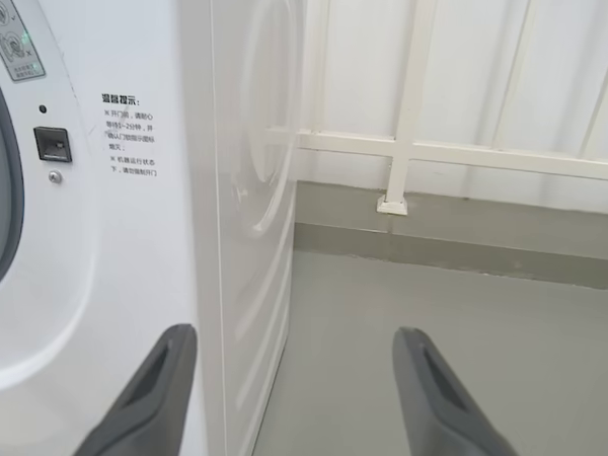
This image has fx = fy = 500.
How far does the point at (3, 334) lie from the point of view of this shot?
0.398 m
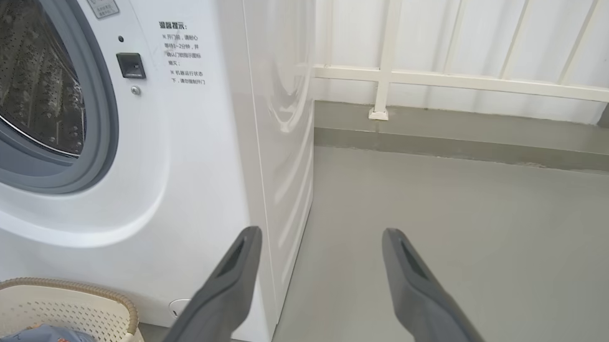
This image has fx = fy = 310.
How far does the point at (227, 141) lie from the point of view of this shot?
0.277 m
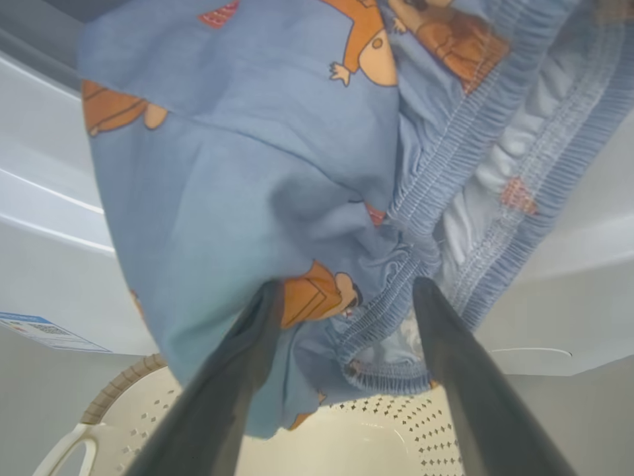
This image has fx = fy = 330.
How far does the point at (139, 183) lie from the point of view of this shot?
0.096 m
